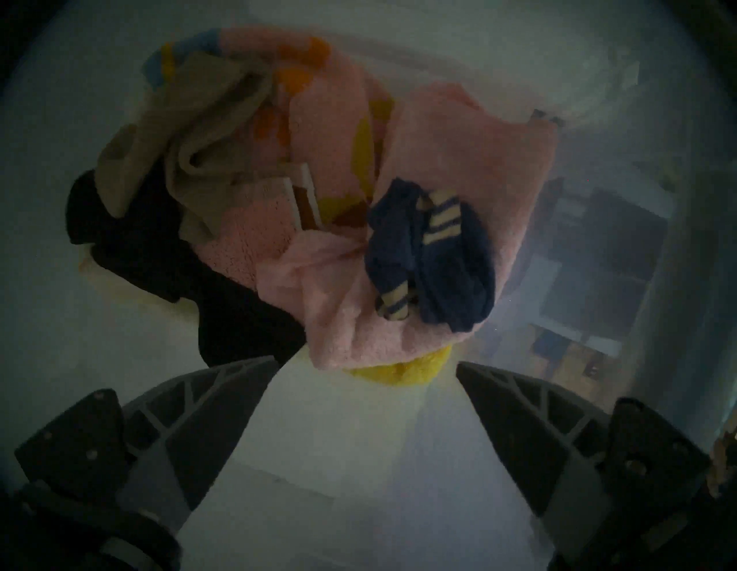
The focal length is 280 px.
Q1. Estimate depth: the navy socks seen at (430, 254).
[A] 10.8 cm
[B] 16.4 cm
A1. [B]

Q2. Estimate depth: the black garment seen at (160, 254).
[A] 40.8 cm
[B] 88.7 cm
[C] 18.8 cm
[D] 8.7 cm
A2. [C]

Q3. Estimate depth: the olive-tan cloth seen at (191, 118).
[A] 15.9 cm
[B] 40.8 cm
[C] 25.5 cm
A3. [A]

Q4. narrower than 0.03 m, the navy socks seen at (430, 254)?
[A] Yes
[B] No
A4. [B]

